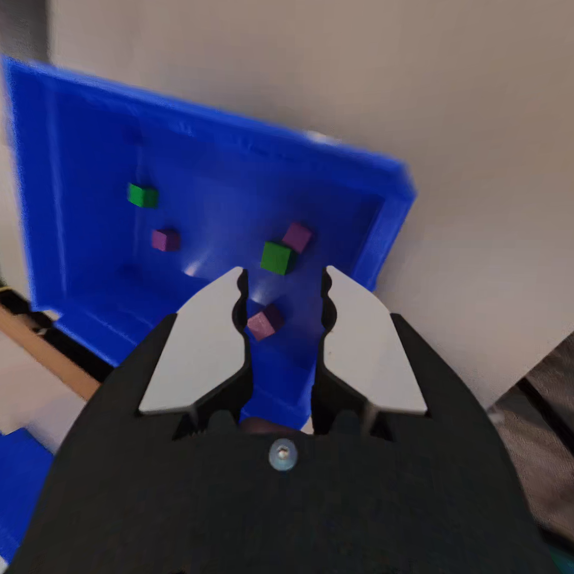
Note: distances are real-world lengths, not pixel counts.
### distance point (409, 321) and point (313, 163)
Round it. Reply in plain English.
The distance of point (409, 321) from point (313, 163) is about 15 cm.

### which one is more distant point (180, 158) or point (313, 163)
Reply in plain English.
Of point (180, 158) and point (313, 163), the one farther from the camera is point (180, 158).

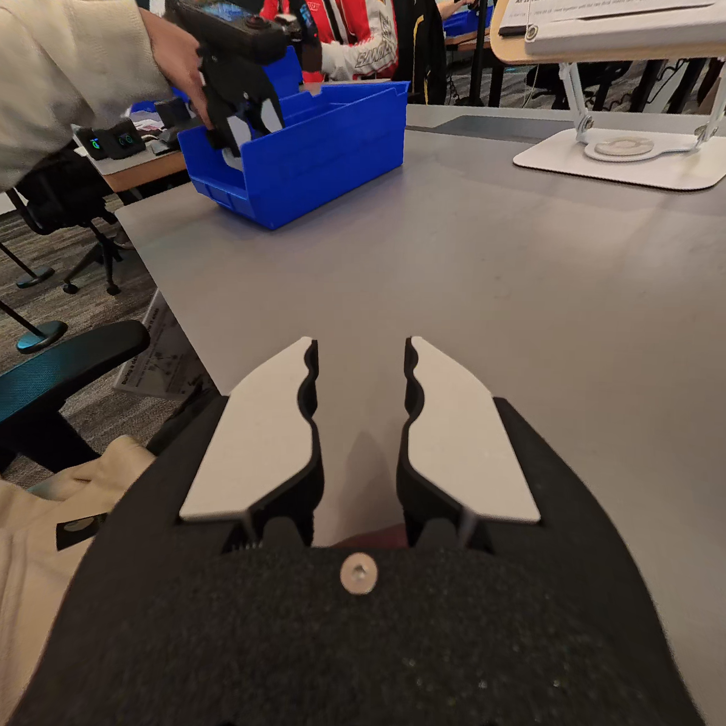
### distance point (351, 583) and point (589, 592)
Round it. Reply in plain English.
The distance of point (351, 583) from point (589, 592) is about 4 cm.

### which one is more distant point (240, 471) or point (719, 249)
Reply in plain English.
Of point (240, 471) and point (719, 249), the one farther from the camera is point (719, 249).

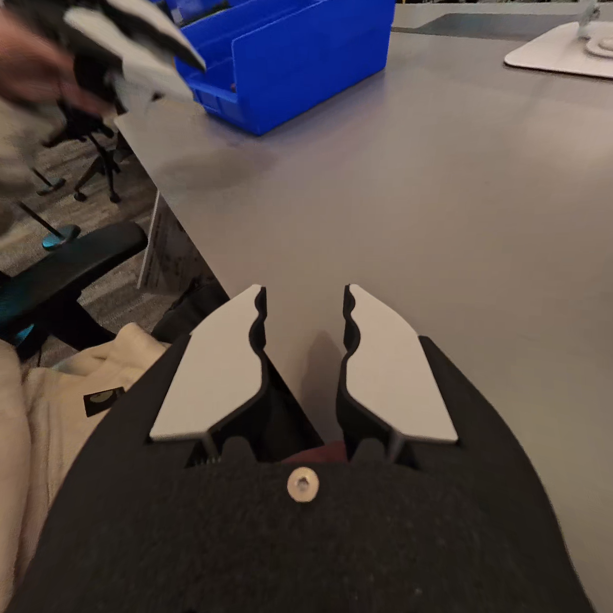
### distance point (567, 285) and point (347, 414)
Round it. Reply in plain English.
The distance of point (567, 285) from point (347, 414) is about 19 cm.

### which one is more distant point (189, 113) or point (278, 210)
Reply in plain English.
Of point (189, 113) and point (278, 210), the one farther from the camera is point (189, 113).

